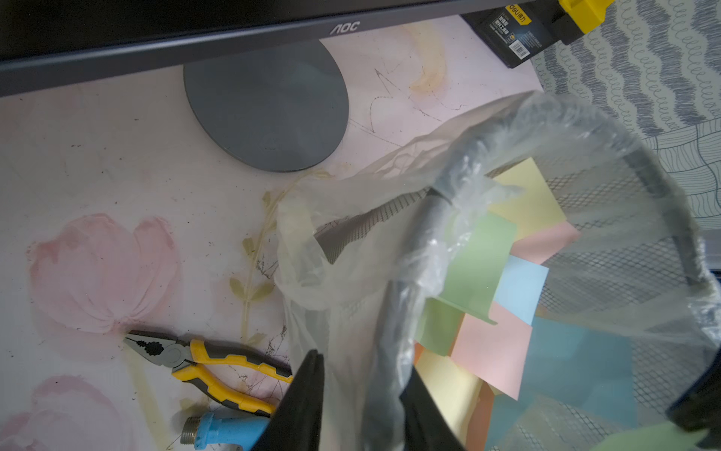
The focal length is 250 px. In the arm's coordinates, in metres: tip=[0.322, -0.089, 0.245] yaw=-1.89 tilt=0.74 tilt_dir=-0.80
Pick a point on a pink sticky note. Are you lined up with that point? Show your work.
Pink sticky note: pixel (489, 351)
Spot straight below the gripper: (355, 363)
Error right in the picture ~ 0.115 m
Error up in the picture ~ -0.021 m (measured in the arm's xy plane; from this camera angle, the point appears above the landing spot)
Picture right, in the arm's axes = (cos(yaw), sin(yaw)) = (cos(-1.89), sin(-1.89)) = (-0.314, -0.949)
Picture up, in the arm's axes = (-sin(yaw), cos(yaw)) = (0.949, -0.314)
Move = error right * picture right + error up * picture up = 0.115 * (-0.314, -0.949) + (-0.021) * (0.949, -0.314) = (-0.056, -0.103) m
Goal = tip + move = (0.322, -0.089) + (-0.056, -0.103) = (0.266, -0.192) m
Length of the move = sqrt((-0.056)**2 + (-0.103)**2) = 0.117 m
Lined up (within 0.02 m)? 0.117 >= 0.02, so no
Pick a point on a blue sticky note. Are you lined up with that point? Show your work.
Blue sticky note: pixel (522, 282)
Spot straight below the gripper: (355, 363)
Error right in the picture ~ 0.153 m
Error up in the picture ~ 0.021 m
Picture right, in the arm's axes = (cos(yaw), sin(yaw)) = (cos(-1.89), sin(-1.89)) = (-0.314, -0.949)
Picture up, in the arm's axes = (-sin(yaw), cos(yaw)) = (0.949, -0.314)
Move = error right * picture right + error up * picture up = 0.153 * (-0.314, -0.949) + 0.021 * (0.949, -0.314) = (-0.028, -0.152) m
Goal = tip + move = (0.322, -0.089) + (-0.028, -0.152) = (0.294, -0.241) m
Length of the move = sqrt((-0.028)**2 + (-0.152)**2) = 0.155 m
Lined up (within 0.02 m)? 0.155 >= 0.02, so no
